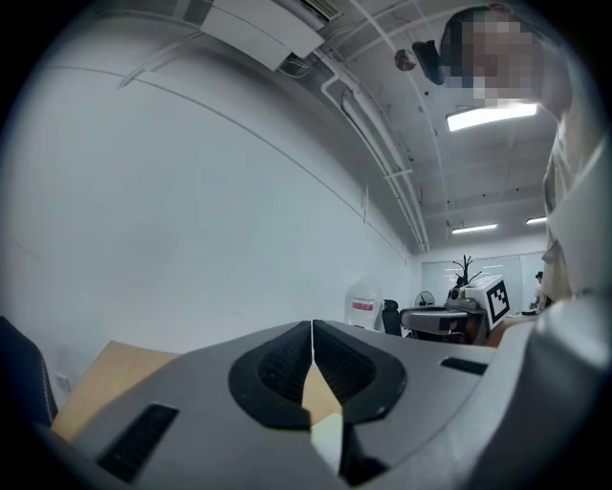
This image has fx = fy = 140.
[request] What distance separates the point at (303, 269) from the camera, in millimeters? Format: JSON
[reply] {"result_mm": 1012}
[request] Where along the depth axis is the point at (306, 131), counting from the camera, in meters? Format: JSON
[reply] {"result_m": 1.215}
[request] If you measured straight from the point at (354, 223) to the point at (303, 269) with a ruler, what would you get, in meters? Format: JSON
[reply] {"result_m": 0.899}
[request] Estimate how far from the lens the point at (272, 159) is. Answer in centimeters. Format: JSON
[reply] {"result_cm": 92.1}
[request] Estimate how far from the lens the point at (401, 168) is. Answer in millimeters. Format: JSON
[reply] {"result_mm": 1482}
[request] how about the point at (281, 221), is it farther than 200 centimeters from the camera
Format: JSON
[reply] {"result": false}
